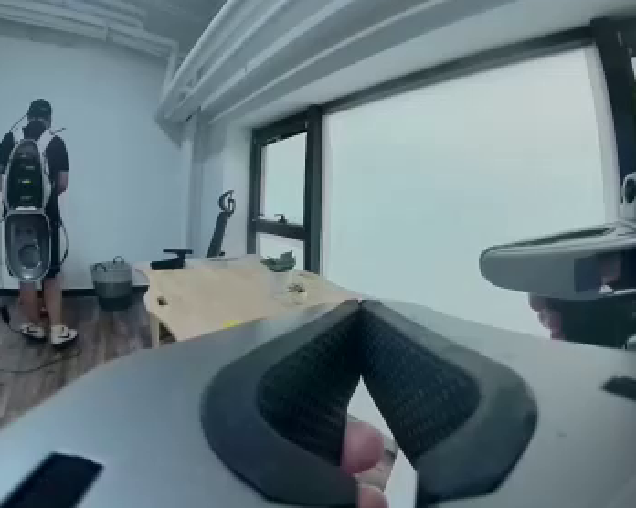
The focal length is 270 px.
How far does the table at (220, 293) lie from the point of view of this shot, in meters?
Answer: It's roughly 1.180 meters from the lens.
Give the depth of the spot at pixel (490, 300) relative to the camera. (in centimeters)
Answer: Approximately 107.6 centimeters.
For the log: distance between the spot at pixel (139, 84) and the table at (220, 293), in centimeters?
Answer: About 296.5 centimeters.
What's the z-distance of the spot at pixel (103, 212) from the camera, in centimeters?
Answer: Close to 267.4 centimeters.
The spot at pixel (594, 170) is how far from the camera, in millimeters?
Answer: Roughly 683 millimeters.
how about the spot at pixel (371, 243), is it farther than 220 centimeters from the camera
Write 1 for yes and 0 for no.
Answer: 0
